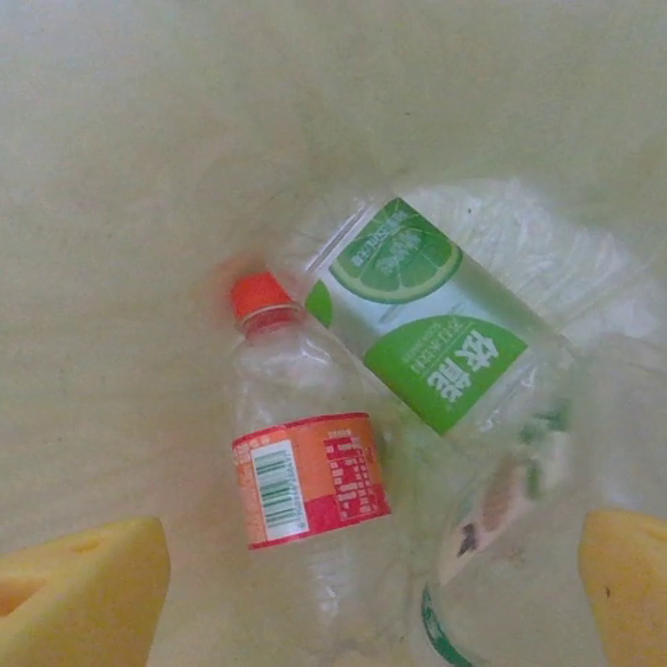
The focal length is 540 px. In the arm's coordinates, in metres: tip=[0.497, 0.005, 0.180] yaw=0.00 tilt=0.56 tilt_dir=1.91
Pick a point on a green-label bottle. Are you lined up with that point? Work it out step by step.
Green-label bottle: at (428, 318)
Going straight down, the gripper lands at: (440, 440)
Offset right in the picture ≈ 0.001 m
Offset up in the picture ≈ 0.049 m
Picture right, in the arm's axes = (cos(yaw), sin(yaw)) = (cos(0.00), sin(0.00)) = (1.000, 0.000)
Picture up, in the arm's axes = (-sin(yaw), cos(yaw)) = (0.000, 1.000)
Move = offset right × picture right + offset up × picture up = 0.001 × (1.000, 0.000) + 0.049 × (0.000, 1.000) = (0.001, 0.049) m
New position = tip + move = (0.497, 0.005) + (0.001, 0.049) = (0.498, 0.054) m
Length of the move = √(0.001² + 0.049²) = 0.049 m
Lined up (within 0.02 m)? 0.049 ≥ 0.02, so no
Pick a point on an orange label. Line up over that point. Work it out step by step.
Orange label: at (305, 480)
Going straight down, the gripper lands at: (440, 440)
Offset right in the picture ≈ -0.046 m
Offset up in the picture ≈ -0.009 m
Picture right, in the arm's axes = (cos(yaw), sin(yaw)) = (cos(0.00), sin(0.00)) = (1.000, 0.000)
Picture up, in the arm's axes = (-sin(yaw), cos(yaw)) = (0.000, 1.000)
Move = offset right × picture right + offset up × picture up = -0.046 × (1.000, 0.000) + (-0.009) × (0.000, 1.000) = (-0.046, -0.009) m
New position = tip + move = (0.497, 0.005) + (-0.046, -0.009) = (0.451, -0.004) m
Length of the move = √((-0.046)² + (-0.009)²) = 0.047 m
Lined up to begin with (within 0.02 m)? 0.047 ≥ 0.02, so no
